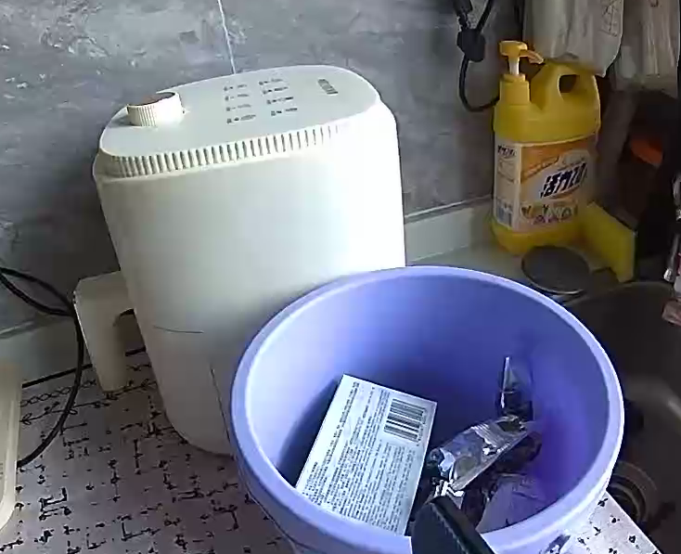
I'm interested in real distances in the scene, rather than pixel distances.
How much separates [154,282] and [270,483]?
0.174 meters

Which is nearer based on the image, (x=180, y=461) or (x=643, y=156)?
(x=180, y=461)

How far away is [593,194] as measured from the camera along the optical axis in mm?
658

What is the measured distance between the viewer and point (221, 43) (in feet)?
1.595

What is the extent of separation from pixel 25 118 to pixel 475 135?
478mm

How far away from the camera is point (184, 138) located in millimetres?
322

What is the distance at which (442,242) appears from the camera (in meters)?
0.675

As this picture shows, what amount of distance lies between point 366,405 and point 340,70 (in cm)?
25.5

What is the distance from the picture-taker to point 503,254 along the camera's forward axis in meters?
0.661

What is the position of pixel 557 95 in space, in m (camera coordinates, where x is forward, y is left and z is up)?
(0.575, -0.247, 0.198)

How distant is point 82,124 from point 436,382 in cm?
37.1

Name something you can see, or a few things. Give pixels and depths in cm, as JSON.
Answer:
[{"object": "barcode", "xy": [410, 419], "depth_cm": 33.3}, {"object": "yellow detergent bottle", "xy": [544, 149], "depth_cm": 58.8}, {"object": "purple plastic bin", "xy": [372, 344], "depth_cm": 35.9}, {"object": "white air fryer", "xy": [251, 224], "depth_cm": 32.1}]

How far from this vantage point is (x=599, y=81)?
618mm

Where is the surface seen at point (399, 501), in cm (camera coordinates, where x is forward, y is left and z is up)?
(28.5, -3.5, -11.6)

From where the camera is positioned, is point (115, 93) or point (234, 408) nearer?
point (234, 408)

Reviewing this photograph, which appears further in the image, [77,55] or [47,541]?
[77,55]

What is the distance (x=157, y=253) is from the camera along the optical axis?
13.02 inches

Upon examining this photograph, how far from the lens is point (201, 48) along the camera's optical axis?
482 millimetres
